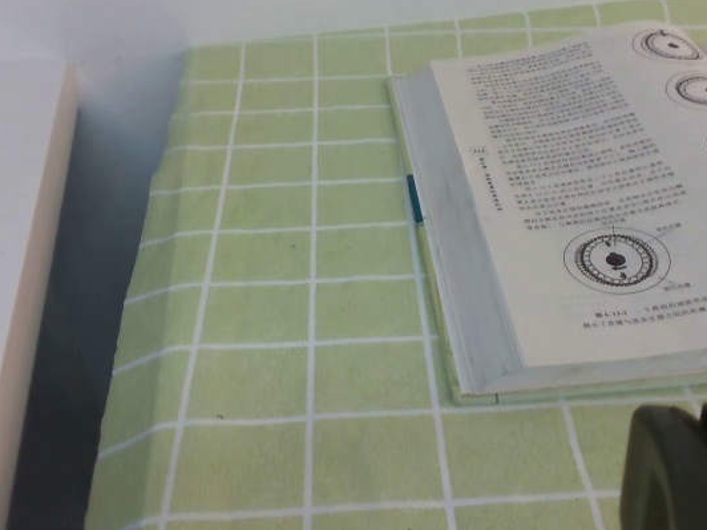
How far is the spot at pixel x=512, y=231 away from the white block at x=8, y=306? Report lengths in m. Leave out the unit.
0.237

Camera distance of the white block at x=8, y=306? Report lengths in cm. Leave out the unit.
38.0

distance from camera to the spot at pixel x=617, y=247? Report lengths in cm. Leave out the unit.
35.4

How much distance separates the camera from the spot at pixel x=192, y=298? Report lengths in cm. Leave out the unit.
37.2

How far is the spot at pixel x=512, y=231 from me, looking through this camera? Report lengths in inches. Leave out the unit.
14.7

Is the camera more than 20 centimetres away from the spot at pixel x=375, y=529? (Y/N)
Y.

